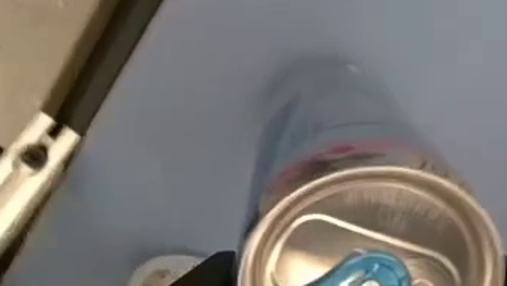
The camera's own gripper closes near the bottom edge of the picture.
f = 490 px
> Fingertips to the silver can at (368, 280): how far? Answer in a sentence.
The separation between the fingertips and the silver can at (368, 280) measures 0.8 inches.
